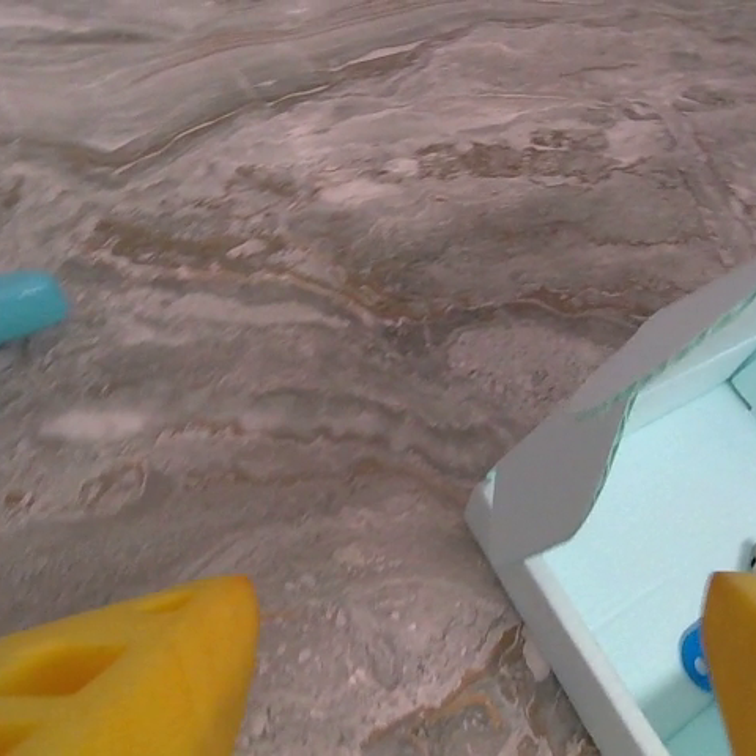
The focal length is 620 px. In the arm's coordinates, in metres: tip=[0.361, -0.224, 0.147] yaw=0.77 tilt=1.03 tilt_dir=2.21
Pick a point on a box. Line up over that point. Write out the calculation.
Box: pixel (711, 441)
Spot straight below the gripper: (397, 697)
Error right in the picture ~ 0.131 m
Error up in the picture ~ 0.102 m
Picture right, in the arm's axes = (cos(yaw), sin(yaw)) = (cos(0.77), sin(0.77)) = (0.718, 0.696)
Picture up, in the arm's axes = (-sin(yaw), cos(yaw)) = (-0.696, 0.718)
Move = error right * picture right + error up * picture up = 0.131 * (0.718, 0.696) + 0.102 * (-0.696, 0.718) = (0.023, 0.164) m
Goal = tip + move = (0.361, -0.224) + (0.023, 0.164) = (0.384, -0.060) m
Distance to move = sqrt(0.023**2 + 0.164**2) = 0.166 m
Lined up before the move (within 0.02 m)? 0.166 >= 0.02, so no
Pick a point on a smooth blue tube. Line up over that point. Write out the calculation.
Smooth blue tube: pixel (0, 307)
Spot straight below the gripper: (397, 697)
Error right in the picture ~ -0.147 m
Error up in the picture ~ 0.114 m
Picture right, in the arm's axes = (cos(yaw), sin(yaw)) = (cos(0.77), sin(0.77)) = (0.718, 0.696)
Picture up, in the arm's axes = (-sin(yaw), cos(yaw)) = (-0.696, 0.718)
Move = error right * picture right + error up * picture up = -0.147 * (0.718, 0.696) + 0.114 * (-0.696, 0.718) = (-0.185, -0.020) m
Goal = tip + move = (0.361, -0.224) + (-0.185, -0.020) = (0.176, -0.244) m
Distance to move = sqrt((-0.185)**2 + (-0.020)**2) = 0.186 m
Lined up before the move (within 0.02 m)? 0.186 >= 0.02, so no
